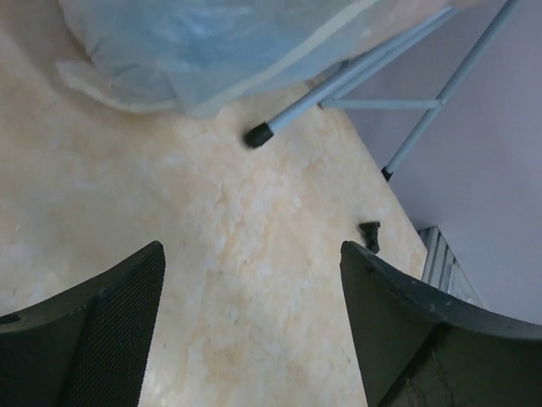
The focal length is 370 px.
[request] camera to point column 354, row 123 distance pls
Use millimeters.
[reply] 560 millimeters.
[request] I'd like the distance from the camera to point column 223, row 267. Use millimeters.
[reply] 303 millimeters.
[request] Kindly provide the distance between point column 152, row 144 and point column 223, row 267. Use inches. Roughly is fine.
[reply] 5 inches.
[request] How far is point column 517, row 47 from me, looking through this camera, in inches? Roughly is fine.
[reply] 17 inches.
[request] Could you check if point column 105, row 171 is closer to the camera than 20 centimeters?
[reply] No.
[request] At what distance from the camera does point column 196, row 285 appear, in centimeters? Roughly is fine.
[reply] 28 centimeters.
